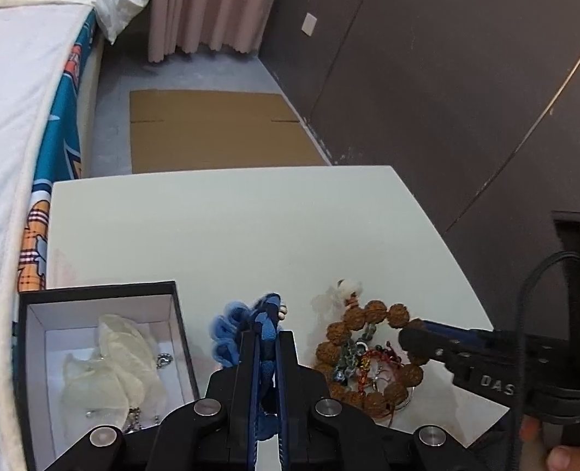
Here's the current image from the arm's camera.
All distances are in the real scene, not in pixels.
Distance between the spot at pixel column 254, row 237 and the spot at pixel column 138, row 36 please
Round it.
around 155 centimetres
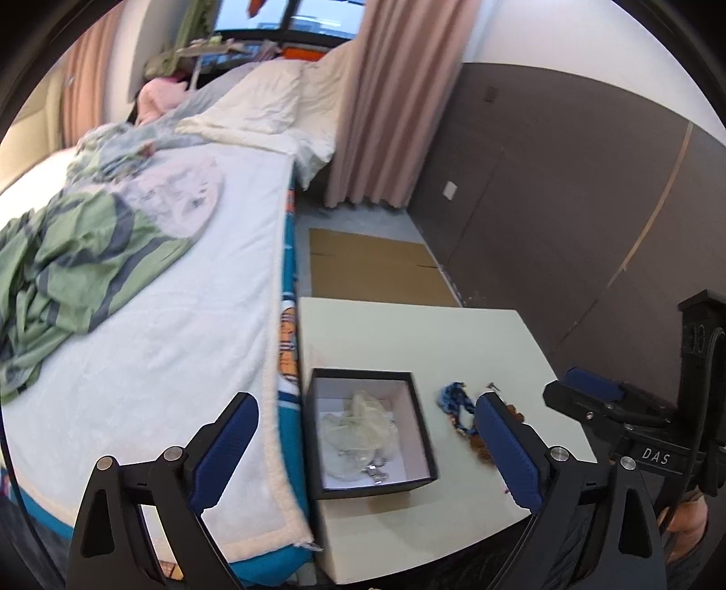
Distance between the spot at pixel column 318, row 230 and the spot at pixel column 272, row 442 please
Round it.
around 131 centimetres
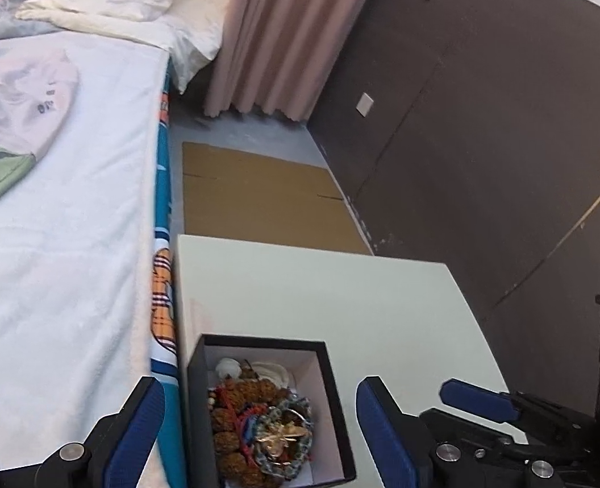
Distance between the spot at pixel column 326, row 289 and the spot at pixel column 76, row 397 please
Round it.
around 29 centimetres
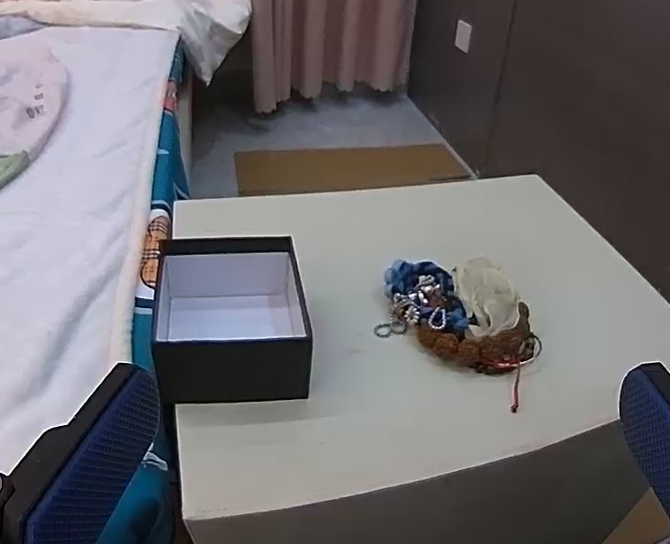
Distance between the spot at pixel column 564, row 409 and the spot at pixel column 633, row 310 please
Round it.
around 15 centimetres
